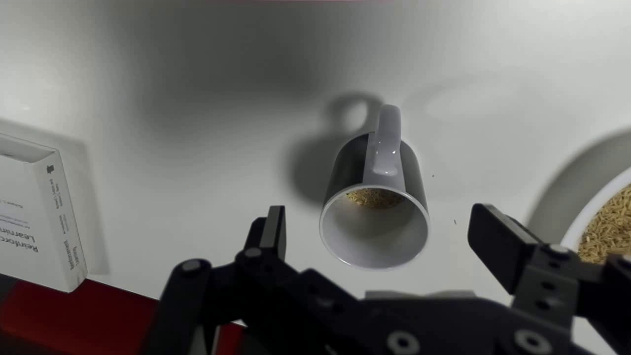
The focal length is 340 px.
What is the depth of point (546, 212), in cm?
34.1
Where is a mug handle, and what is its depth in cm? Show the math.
Location: (386, 161)
Opposite edges: (375, 139), (400, 141)
Size in the image = √((400 − 375)² + (141 − 139)²) = 25 px
Physical size ≈ 1.9 cm
Distance from the camera = focal length × physical size / size in the image = 340 × 1.9 / 25 = 25.8 cm
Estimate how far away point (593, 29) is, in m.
0.255
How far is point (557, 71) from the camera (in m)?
0.274
